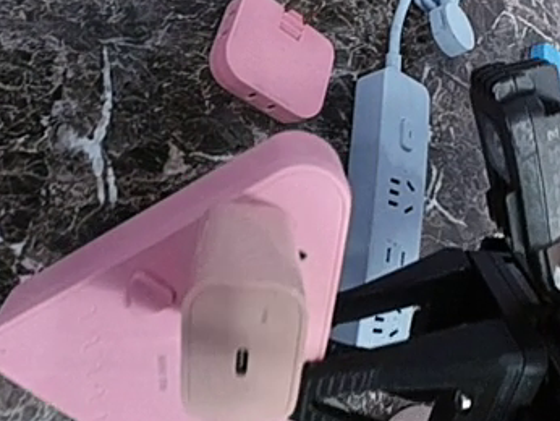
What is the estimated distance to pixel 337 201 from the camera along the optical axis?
15.5 centimetres

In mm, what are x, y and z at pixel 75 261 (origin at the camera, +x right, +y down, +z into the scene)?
(-66, 17, 170)

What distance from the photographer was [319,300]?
168 mm

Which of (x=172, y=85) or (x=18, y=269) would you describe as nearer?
(x=18, y=269)

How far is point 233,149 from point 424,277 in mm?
119

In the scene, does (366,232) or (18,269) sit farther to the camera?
(366,232)

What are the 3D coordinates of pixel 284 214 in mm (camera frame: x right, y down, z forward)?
(1, 1, 153)

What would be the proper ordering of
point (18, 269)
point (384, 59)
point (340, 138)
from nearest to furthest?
point (18, 269)
point (340, 138)
point (384, 59)

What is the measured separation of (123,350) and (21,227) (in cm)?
7.5

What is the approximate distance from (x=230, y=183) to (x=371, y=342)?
0.554 feet

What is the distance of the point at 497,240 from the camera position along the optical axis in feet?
0.733

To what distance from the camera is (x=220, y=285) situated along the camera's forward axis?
11.6cm

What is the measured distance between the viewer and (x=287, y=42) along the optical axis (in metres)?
0.279

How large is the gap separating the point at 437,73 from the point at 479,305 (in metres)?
0.243

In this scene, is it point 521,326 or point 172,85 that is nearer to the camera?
point 521,326

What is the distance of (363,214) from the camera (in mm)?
301

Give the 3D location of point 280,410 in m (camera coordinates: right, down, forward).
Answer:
(0.001, 0.048, 0.129)

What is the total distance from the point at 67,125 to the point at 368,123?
6.65 inches

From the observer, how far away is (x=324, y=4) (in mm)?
321

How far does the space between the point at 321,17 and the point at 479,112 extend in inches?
7.08

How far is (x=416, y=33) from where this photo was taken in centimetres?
37.8

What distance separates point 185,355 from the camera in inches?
4.79

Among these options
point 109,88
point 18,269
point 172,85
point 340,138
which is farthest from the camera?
point 340,138
